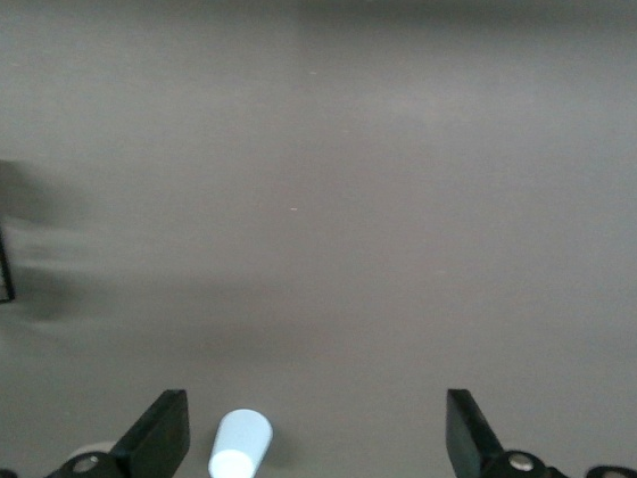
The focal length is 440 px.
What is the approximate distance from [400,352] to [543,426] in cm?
24.6

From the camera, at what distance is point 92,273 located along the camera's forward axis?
0.613m

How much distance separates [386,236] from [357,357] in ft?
0.588

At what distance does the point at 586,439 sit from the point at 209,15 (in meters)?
0.786

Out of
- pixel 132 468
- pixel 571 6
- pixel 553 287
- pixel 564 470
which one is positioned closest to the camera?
pixel 132 468

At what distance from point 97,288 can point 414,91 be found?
49.9 cm

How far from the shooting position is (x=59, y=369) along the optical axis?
642 millimetres

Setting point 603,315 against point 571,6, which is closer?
point 571,6

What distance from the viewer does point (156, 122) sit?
57.1cm

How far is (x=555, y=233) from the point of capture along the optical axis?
573 mm

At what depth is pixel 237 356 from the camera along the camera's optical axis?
626 mm

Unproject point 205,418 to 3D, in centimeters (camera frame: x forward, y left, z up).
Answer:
(64.7, 16.7, -26.4)

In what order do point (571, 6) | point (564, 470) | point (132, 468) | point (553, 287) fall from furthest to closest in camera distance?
point (564, 470) → point (553, 287) → point (571, 6) → point (132, 468)

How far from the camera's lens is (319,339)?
616 mm

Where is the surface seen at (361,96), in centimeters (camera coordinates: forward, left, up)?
(55.2, -5.4, 17.8)

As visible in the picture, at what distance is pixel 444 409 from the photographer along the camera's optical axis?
62.8 centimetres

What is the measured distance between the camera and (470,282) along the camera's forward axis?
1.939ft

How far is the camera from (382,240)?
1.922ft

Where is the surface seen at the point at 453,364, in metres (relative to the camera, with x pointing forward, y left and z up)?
(0.615, -0.192, -0.179)

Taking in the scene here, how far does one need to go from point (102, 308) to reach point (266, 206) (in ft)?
0.900

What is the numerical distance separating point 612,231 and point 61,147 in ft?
2.408

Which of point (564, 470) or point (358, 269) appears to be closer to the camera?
point (358, 269)

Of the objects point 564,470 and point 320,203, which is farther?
point 564,470
